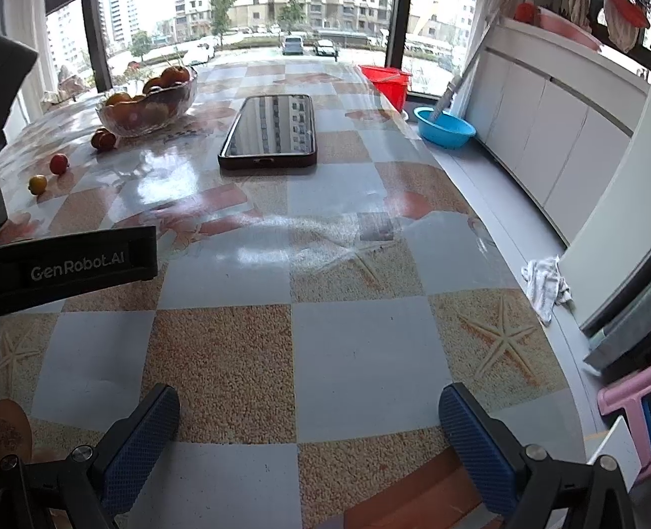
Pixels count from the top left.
- extra camera distance the spot at (151,300) compared to the spot at (326,477) (cm): 5
- deeper object, the spot at (101,401) vs the spot at (137,147): spot at (137,147)
- viewer distance to the spot at (375,169) (cm): 23
- estimated depth of the spot at (392,109) (cm): 33
- the spot at (375,139) camera distance (cm): 26
